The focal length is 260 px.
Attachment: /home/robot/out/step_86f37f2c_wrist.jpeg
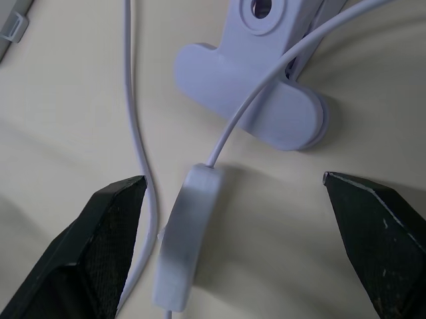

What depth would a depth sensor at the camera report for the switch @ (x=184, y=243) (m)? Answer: About 0.106 m.
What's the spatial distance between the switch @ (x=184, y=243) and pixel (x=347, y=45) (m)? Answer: About 0.105 m.
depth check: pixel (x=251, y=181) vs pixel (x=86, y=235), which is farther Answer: Pixel (x=251, y=181).
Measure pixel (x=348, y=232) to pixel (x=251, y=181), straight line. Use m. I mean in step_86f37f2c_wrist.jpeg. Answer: About 0.046 m.
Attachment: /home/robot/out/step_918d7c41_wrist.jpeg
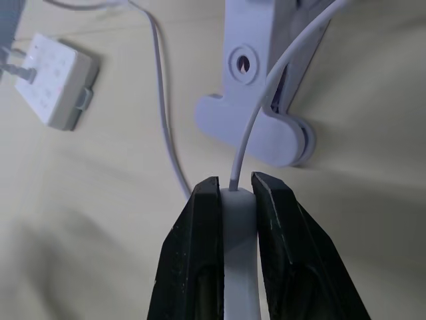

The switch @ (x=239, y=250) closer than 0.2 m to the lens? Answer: Yep.
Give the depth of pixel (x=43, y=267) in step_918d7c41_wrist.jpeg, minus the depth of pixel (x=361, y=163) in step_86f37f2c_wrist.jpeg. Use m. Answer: 0.178 m.
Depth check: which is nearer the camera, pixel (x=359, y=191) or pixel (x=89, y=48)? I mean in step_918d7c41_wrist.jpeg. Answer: Pixel (x=359, y=191).
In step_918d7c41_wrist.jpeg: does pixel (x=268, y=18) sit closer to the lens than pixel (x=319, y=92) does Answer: Yep.
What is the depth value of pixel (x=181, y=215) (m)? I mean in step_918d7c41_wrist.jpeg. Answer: About 0.078 m.
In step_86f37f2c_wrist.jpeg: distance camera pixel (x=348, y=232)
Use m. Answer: About 0.083 m.
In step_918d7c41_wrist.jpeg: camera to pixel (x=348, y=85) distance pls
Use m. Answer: About 0.132 m.
